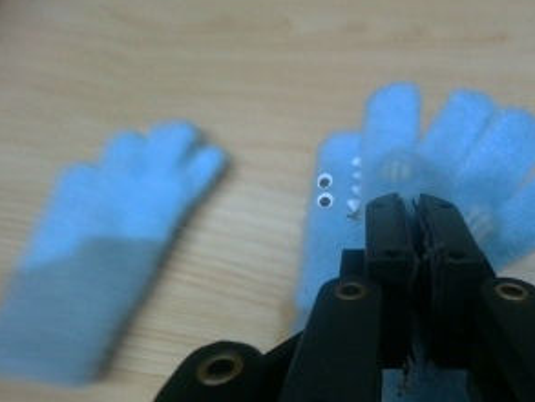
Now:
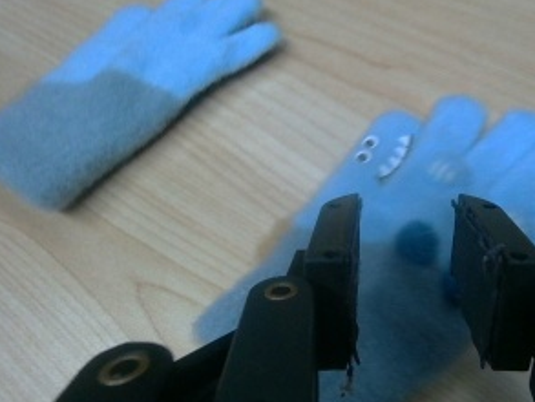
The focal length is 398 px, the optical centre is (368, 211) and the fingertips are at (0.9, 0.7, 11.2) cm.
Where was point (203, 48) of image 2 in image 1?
[163, 187]
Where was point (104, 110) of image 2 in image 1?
[101, 277]
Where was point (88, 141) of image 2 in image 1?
[96, 310]
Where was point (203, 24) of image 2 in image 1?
[152, 164]
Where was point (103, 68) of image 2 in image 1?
[79, 239]
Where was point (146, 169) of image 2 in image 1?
[156, 312]
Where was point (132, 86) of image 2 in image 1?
[116, 247]
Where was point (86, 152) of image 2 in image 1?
[99, 320]
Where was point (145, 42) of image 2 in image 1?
[105, 200]
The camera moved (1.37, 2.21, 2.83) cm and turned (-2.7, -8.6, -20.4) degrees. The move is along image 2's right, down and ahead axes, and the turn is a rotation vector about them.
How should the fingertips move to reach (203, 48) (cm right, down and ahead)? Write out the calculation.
Match in image 1: (163, 187)
Lens distortion: small
With the camera's turn undone = (163, 187) rotated by (2.7, 8.6, 20.4) degrees = (254, 114)
Shift in y = 114 - 48 = 66 px
Pixels from centre = 114 - 211 = -97 px
Depth = (focal length * move down - pixels from centre * move ahead) / shift = (398 * 2.21 - (-97) * 2.83) / 66 = (879.58 - (-274.51)) / 66 = 1154.09 / 66 = 17.5 cm
Right of the camera = (x - centre x) * depth / focal length = (203 - 368) * 17.5 / 398 = -7.3 cm
Down from the camera = (y - centre y) * depth / focal length = (48 - 211) * 17.5 / 398 = -7.2 cm
Offset = (right, down, depth) - fingertips = (-7.3, -7.2, 17.5) - (0.9, 0.7, 11.2) = (-8.2, -7.9, 6.3) cm
Between the fingers? no
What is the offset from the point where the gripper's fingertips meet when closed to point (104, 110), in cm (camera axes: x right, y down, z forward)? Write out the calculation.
Match in image 1: (101, 277)
Lens distortion: small
With the camera's turn undone = (101, 277) rotated by (2.7, 8.6, 20.4) degrees = (177, 175)
Shift in x = 177 - 104 = 73 px
Pixels from centre = 177 - 368 = -191 px
Depth = (focal length * move right - pixels from centre * move ahead) / shift = (398 * 1.37 - (-191) * 2.83) / 73 = (545.26 - (-540.53)) / 73 = 1085.79 / 73 = 14.9 cm
Right of the camera = (x - centre x) * depth / focal length = (104 - 368) * 14.9 / 398 = -9.9 cm
Down from the camera = (y - centre y) * depth / focal length = (110 - 211) * 14.9 / 398 = -3.8 cm
Offset = (right, down, depth) - fingertips = (-9.9, -3.8, 14.9) - (0.9, 0.7, 11.2) = (-10.8, -4.5, 3.7) cm
Between the fingers? no
